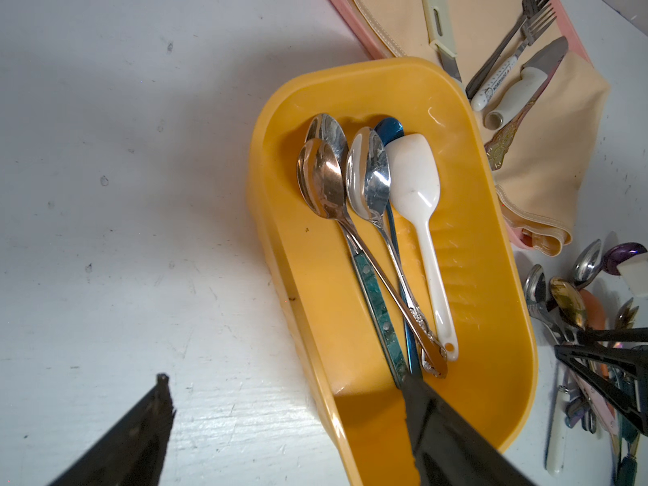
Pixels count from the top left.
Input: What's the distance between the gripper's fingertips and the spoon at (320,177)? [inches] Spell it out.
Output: Five inches
